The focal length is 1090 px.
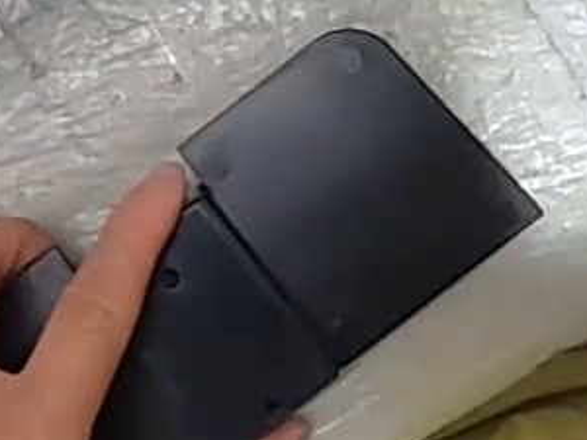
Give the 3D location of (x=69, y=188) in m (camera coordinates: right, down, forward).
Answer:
(-0.062, -0.009, 0.301)

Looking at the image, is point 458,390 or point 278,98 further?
point 458,390

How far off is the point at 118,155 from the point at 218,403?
75 mm

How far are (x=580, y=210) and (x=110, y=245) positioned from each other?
0.429 ft

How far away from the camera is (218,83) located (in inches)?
11.77

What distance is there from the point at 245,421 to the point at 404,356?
5.5 cm

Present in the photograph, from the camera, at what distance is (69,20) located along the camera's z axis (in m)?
0.298

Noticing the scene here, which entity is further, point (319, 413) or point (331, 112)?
point (319, 413)

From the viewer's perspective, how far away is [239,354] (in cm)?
27.7

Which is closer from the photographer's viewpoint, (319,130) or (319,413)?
(319,130)

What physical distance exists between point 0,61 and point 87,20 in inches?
1.04

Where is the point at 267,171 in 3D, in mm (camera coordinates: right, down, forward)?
(-7, -13, 277)

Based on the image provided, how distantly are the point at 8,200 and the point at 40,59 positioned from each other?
0.040 meters

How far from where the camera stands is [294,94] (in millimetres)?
276

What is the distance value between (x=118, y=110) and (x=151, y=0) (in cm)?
3.2

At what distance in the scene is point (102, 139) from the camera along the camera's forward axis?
0.986ft

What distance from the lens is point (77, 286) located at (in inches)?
10.02

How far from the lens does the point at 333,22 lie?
298 mm

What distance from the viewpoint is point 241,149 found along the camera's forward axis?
10.90 inches

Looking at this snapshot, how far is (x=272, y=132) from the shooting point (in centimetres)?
27.7

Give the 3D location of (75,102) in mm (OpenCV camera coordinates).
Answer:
(-60, -33, 299)
